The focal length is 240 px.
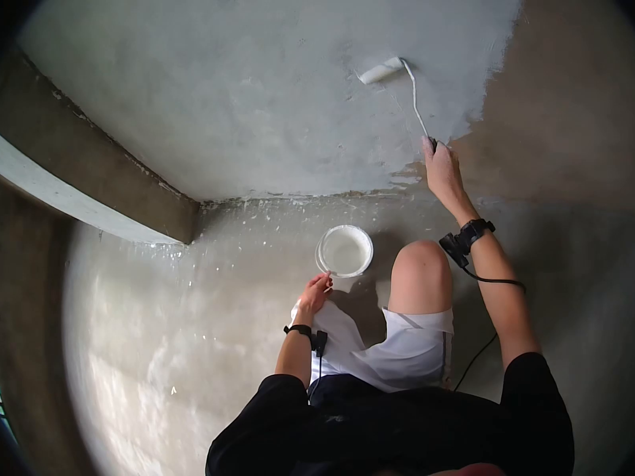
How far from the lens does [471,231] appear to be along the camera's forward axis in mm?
373

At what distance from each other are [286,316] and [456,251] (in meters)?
0.694

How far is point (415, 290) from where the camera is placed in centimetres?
37.0

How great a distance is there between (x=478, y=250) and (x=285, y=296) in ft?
2.413

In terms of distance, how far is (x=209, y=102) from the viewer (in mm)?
508

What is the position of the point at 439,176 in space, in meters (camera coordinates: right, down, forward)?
(0.228, -0.116, 0.408)

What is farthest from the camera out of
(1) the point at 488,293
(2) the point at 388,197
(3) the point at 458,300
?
(2) the point at 388,197

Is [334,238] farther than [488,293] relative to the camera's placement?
Yes

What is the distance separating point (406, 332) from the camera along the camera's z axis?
1.275 feet

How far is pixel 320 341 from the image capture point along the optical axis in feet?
2.027

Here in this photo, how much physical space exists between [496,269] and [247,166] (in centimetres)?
80.5

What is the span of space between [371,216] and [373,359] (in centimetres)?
63.9

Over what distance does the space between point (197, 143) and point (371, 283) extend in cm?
81.4

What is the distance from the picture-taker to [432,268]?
1.179 ft

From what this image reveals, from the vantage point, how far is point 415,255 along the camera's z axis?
377mm

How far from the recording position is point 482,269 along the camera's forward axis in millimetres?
361

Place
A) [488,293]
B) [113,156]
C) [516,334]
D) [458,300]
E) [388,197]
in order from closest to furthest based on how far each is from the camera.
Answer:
[516,334]
[488,293]
[113,156]
[458,300]
[388,197]

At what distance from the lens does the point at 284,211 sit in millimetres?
1068

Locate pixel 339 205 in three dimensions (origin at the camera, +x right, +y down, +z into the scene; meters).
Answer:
(0.091, -0.137, 1.029)

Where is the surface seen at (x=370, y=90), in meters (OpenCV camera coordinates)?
(0.116, -0.337, 0.475)

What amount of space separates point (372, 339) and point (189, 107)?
0.877m

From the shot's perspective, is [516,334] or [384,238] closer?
[516,334]

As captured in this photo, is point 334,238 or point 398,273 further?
point 334,238
